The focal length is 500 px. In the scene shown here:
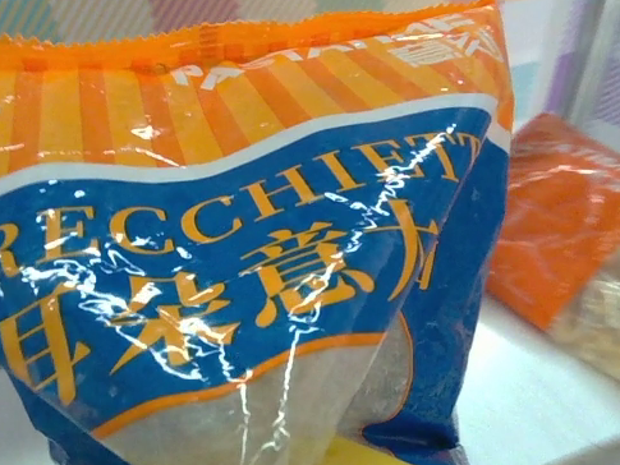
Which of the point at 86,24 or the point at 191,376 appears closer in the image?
the point at 191,376

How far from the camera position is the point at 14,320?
0.208ft

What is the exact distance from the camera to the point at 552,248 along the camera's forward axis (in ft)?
1.060

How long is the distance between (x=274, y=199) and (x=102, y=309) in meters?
0.032

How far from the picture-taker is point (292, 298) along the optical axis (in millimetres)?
67

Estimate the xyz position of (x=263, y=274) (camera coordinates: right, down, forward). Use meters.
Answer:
(-0.007, 0.006, 0.070)

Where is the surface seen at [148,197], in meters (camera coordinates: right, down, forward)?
(-0.026, -0.006, 0.079)

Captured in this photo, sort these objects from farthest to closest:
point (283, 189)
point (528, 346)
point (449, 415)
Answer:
1. point (528, 346)
2. point (449, 415)
3. point (283, 189)

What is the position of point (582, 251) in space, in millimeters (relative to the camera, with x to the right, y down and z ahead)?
(166, 12, 319)

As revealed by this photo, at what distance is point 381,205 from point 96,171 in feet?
0.154

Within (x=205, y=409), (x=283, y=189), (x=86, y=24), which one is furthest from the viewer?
(x=86, y=24)

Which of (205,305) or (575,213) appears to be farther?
(575,213)

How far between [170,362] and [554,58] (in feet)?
2.741

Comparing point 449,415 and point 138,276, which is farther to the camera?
point 449,415

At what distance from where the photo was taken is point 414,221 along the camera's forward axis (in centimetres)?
8.1

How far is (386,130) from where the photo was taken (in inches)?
3.70

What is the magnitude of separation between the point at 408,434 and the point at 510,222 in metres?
0.257

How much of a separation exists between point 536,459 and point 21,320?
259 mm

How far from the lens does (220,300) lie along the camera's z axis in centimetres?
6.6

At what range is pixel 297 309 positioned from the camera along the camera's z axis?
0.217 ft

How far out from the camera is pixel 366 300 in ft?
0.230

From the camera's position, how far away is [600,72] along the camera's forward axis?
76.7 centimetres
